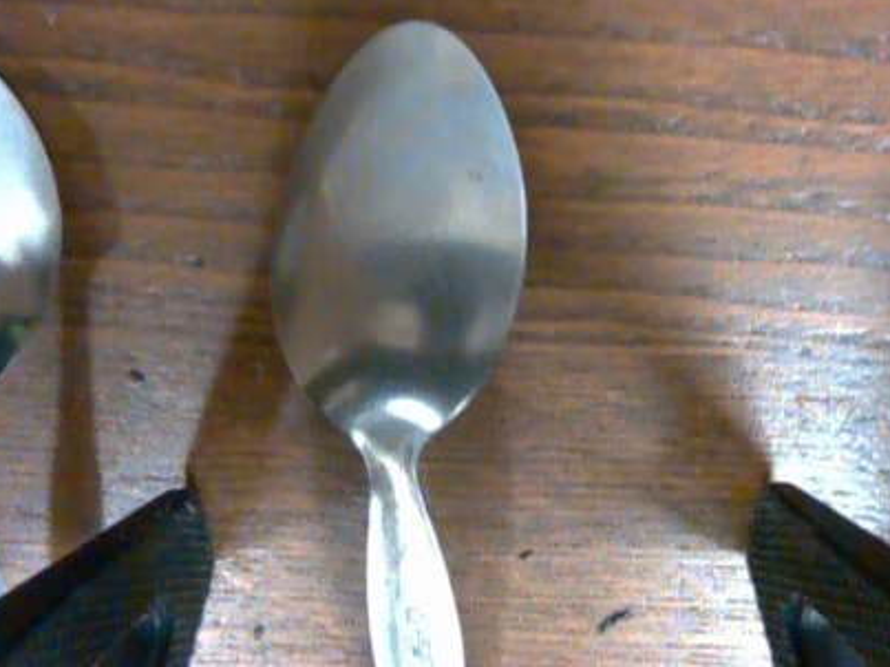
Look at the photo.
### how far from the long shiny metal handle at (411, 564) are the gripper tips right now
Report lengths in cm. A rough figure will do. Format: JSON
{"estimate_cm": 1}

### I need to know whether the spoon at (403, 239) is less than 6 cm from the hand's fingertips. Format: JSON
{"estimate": true}

